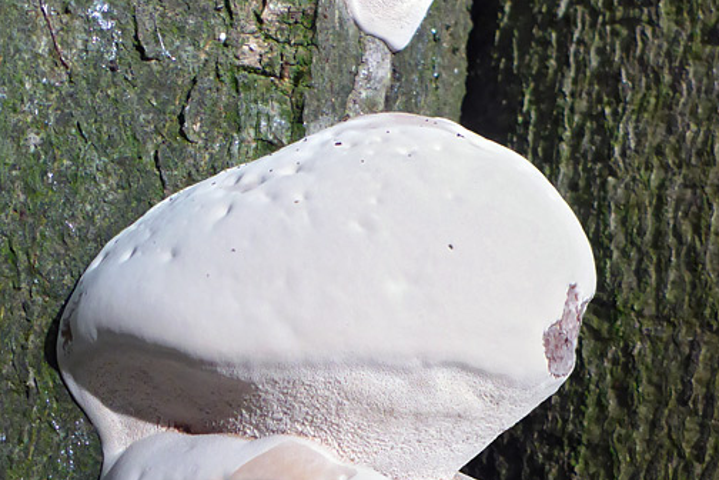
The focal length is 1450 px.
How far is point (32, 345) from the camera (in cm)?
28.4
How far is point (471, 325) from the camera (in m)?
0.25
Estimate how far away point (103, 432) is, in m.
0.29
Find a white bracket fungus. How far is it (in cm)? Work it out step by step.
Pixel: (337, 300)
Edge pixels: (60, 342), (592, 263)
Span in pixels = sqrt((592 - 60)^2 + (342 - 263)^2) = 538 px
Actual span ≈ 9.6 cm
Distance from the camera = focal length * actual span / span in pixels = 1450 * 9.6 / 538 = 25.9 cm
